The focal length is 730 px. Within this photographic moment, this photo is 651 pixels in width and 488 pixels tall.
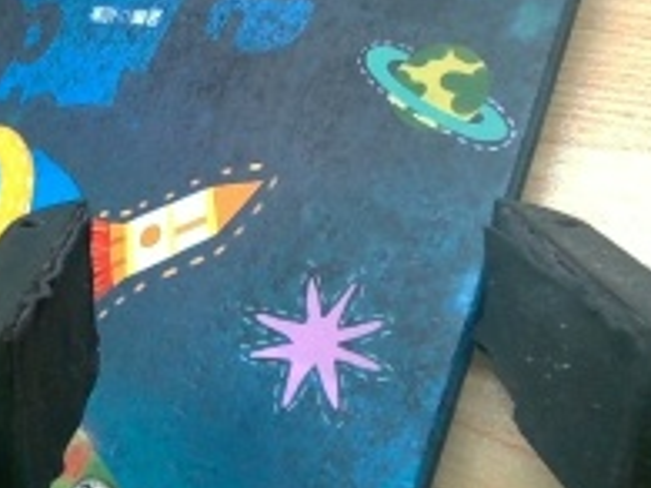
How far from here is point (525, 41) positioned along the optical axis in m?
0.128

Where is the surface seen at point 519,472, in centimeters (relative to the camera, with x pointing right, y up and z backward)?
(2.7, -3.3, -11.0)

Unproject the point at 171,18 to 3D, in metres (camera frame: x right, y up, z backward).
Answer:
(-0.036, 0.053, -0.164)

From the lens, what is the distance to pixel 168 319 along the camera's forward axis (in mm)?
124

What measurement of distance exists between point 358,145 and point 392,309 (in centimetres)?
3.1

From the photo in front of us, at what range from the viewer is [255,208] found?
0.414 feet

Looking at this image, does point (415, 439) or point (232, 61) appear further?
point (232, 61)

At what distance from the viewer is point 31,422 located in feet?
0.237

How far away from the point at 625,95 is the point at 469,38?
0.089 ft

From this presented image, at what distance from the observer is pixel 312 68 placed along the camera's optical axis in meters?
0.135

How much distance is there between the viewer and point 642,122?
119mm

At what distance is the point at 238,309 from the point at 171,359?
1.5cm

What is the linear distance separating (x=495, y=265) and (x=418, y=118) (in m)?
0.031

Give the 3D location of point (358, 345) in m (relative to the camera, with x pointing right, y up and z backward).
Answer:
(0.004, -0.014, -0.102)

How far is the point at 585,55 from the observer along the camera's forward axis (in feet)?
0.415

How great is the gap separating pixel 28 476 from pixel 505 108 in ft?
0.293

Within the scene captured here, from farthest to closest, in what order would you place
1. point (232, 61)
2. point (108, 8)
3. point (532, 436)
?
point (108, 8) > point (232, 61) > point (532, 436)

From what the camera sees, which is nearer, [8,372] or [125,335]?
[8,372]

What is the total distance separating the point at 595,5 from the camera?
0.422 feet

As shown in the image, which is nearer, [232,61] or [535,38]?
[535,38]

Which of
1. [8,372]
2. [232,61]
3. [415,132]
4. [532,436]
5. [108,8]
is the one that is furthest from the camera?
[108,8]

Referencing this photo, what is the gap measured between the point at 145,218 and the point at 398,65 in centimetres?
5.7

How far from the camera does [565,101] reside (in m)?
0.125
